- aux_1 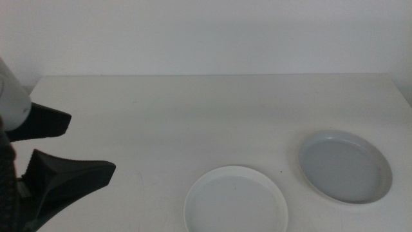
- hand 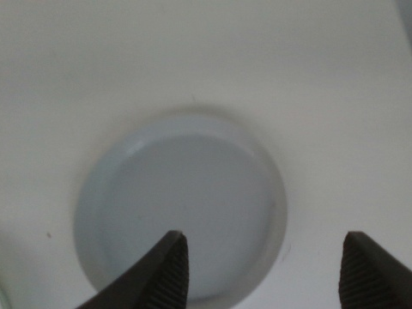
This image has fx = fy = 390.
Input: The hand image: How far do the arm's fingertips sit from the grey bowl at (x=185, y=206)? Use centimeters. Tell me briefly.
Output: 24.7 centimetres.
